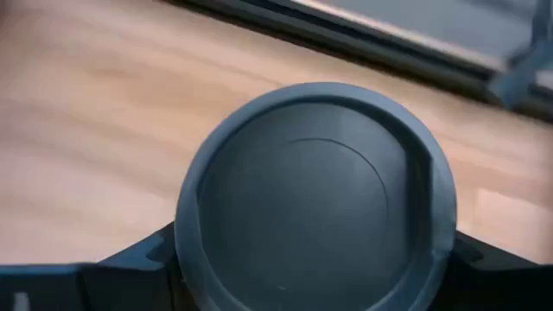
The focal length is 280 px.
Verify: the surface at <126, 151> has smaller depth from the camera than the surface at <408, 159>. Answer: No.
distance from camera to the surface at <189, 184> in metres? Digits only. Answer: 0.069
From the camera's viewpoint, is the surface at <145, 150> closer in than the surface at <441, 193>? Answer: No.
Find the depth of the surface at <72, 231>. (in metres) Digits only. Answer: 0.179
